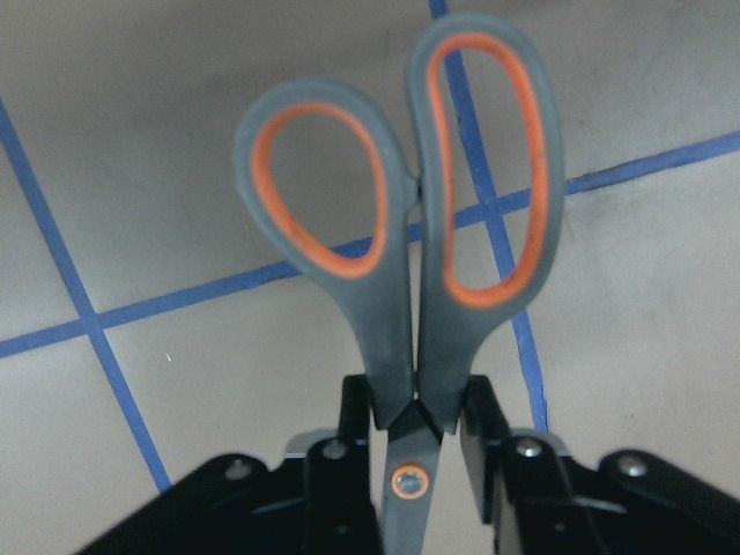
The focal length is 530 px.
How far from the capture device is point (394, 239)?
13.4 centimetres

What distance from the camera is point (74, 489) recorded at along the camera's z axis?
1.103 ft

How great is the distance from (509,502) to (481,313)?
0.055 metres

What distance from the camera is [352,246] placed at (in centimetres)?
30.3

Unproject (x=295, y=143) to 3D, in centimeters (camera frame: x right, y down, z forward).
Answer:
(-4.3, -7.2, 29.0)

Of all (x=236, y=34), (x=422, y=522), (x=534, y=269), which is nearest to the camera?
(x=422, y=522)

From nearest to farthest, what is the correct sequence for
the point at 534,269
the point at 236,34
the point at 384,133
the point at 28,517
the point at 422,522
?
1. the point at 384,133
2. the point at 422,522
3. the point at 534,269
4. the point at 236,34
5. the point at 28,517

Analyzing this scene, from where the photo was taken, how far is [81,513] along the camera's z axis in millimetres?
340

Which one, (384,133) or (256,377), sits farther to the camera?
(256,377)

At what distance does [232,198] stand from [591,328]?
0.214 m

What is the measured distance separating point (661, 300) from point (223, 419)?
0.264 m

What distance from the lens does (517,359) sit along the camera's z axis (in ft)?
1.031

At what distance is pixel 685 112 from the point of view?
0.284m

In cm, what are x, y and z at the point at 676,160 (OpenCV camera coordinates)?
(16.5, -6.3, 29.2)

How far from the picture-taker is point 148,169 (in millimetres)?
290

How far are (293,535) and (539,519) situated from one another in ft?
0.151

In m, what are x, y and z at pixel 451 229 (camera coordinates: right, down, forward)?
(0.019, -0.012, 0.136)

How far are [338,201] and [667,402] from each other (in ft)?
0.734

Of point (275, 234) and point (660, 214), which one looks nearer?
point (275, 234)

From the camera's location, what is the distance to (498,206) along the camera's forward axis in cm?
29.9

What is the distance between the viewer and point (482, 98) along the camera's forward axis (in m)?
0.287

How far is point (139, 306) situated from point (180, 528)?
0.807ft

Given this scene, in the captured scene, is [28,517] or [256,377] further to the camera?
[28,517]
